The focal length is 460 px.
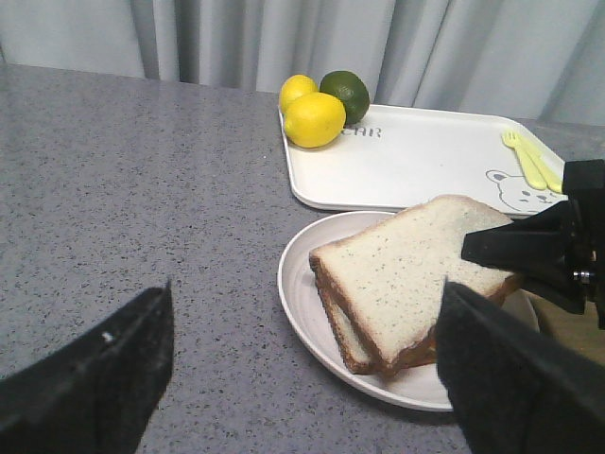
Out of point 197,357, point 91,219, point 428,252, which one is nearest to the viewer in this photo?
point 197,357

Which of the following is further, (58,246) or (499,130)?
(499,130)

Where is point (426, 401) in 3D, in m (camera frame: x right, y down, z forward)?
(0.078, 0.124, 0.295)

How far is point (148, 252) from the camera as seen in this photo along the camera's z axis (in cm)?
38.5

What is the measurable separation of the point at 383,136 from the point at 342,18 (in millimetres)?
190

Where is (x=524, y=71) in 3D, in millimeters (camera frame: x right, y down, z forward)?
(360, -219, 762)

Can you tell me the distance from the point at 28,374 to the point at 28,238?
359mm

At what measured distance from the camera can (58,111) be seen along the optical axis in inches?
22.05

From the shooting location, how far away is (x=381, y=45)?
2.252ft

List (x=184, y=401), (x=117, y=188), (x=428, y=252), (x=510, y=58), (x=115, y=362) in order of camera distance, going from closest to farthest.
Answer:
(x=115, y=362) → (x=184, y=401) → (x=428, y=252) → (x=117, y=188) → (x=510, y=58)

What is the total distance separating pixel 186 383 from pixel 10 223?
21.9 cm

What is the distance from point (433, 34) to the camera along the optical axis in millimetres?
689

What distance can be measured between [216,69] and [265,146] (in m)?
0.22

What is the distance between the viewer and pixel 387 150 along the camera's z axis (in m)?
0.60

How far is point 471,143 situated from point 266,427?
1.666ft

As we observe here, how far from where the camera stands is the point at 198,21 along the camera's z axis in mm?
670

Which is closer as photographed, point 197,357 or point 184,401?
point 184,401

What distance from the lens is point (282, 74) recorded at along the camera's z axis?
0.70 m

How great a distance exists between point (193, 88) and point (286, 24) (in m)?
0.16

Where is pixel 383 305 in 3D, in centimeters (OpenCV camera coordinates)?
(5.4, 6.6, 31.0)

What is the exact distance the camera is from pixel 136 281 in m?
0.36

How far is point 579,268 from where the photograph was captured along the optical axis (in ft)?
0.90
